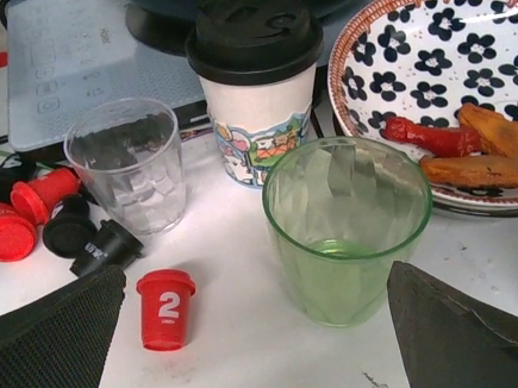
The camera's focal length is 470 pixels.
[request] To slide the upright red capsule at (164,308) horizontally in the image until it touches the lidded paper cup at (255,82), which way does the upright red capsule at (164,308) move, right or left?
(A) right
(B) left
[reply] A
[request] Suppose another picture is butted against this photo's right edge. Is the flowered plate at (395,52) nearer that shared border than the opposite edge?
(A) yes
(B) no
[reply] A
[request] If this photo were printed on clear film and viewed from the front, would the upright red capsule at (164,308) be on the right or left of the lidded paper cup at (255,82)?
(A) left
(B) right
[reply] A
